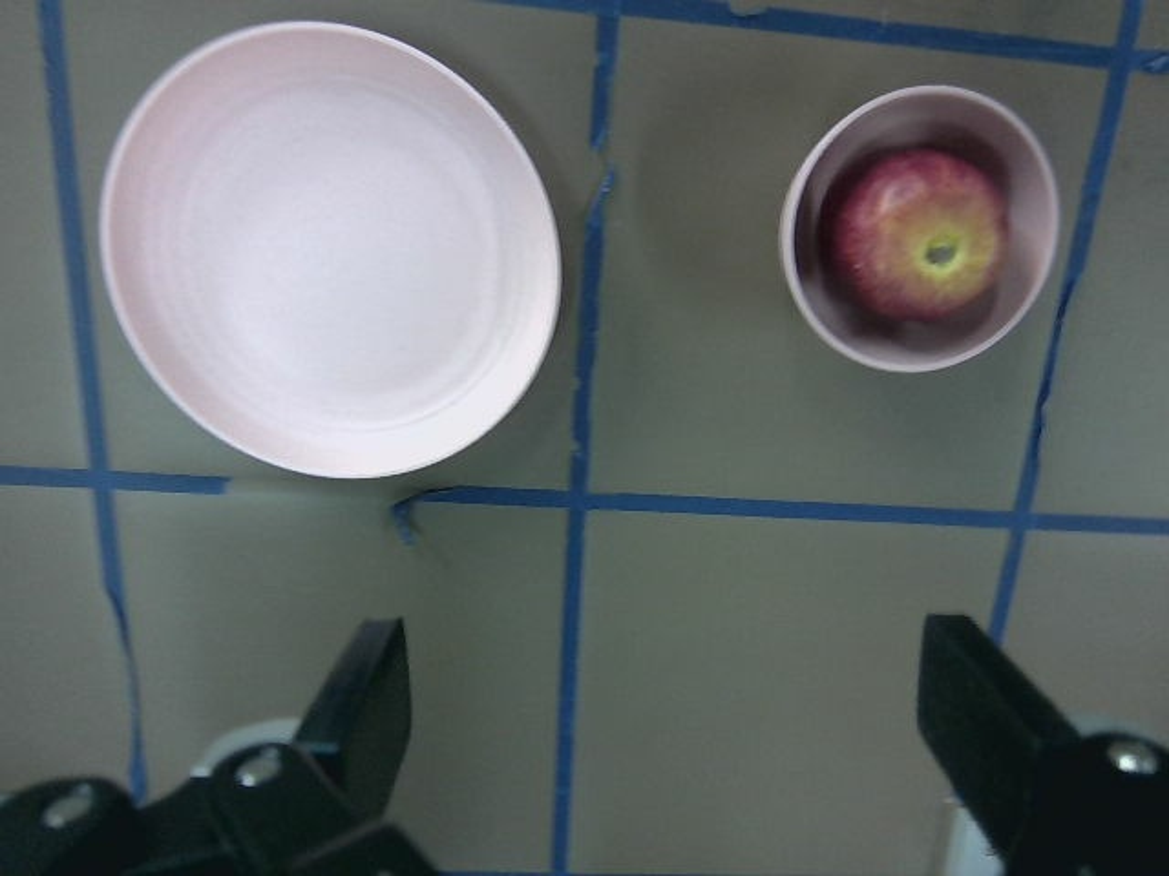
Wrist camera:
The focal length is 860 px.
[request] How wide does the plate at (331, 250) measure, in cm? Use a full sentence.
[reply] The real width of the plate at (331, 250) is roughly 20.0 cm.
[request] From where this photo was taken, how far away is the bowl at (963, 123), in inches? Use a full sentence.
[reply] Relative to the camera, the bowl at (963, 123) sits at a depth of 14.5 in.
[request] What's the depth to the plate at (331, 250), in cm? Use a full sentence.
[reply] From the viewpoint of this photo, the plate at (331, 250) is 39.7 cm away.
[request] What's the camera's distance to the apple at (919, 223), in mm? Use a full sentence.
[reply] From the viewpoint of this photo, the apple at (919, 223) is 352 mm away.
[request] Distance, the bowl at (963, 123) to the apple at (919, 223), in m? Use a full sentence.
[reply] The vector from the bowl at (963, 123) to the apple at (919, 223) has a length of 0.055 m.
